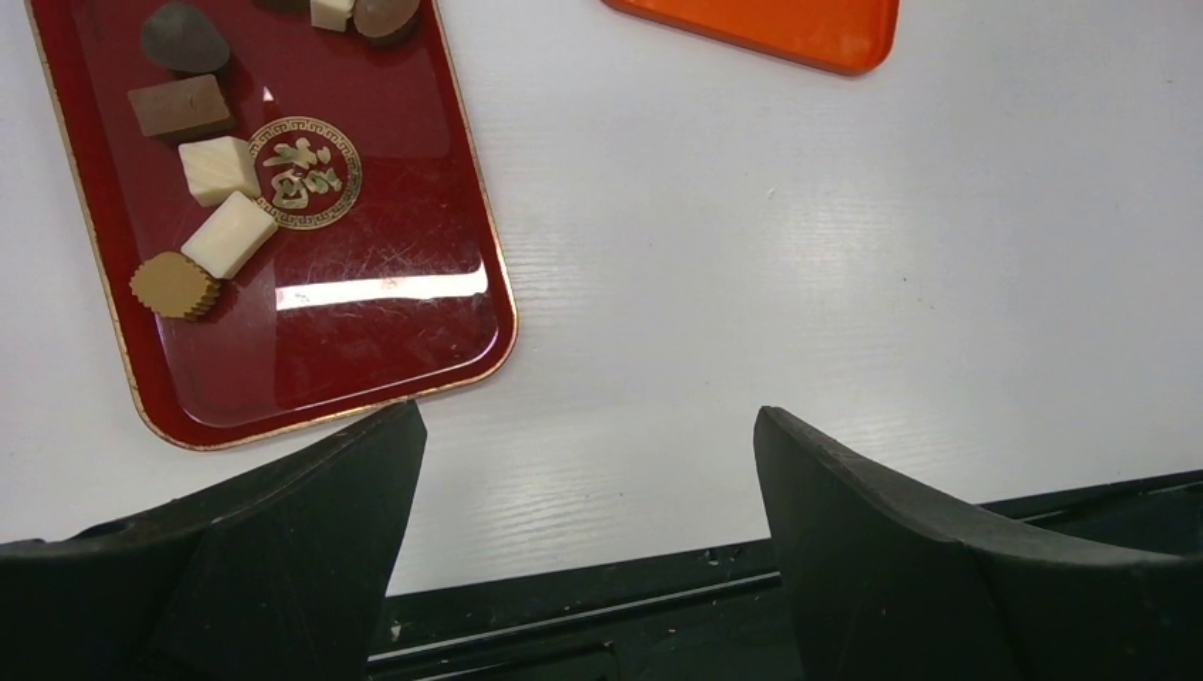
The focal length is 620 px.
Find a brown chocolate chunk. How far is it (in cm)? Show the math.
Pixel: (182, 109)
Opposite edges: (138, 120), (225, 100)
Apparent size = √((225 − 138)² + (120 − 100)²) = 89 px
Actual size ≈ 3.7 cm
Distance = focal length × actual size / apparent size = 620 × 3.7 / 89 = 25.8 cm
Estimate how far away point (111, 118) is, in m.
0.276
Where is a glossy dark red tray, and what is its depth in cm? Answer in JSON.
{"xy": [361, 319], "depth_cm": 29.9}
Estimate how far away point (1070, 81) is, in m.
0.404
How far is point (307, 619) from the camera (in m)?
0.093
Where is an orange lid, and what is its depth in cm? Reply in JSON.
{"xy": [833, 34], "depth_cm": 36.2}
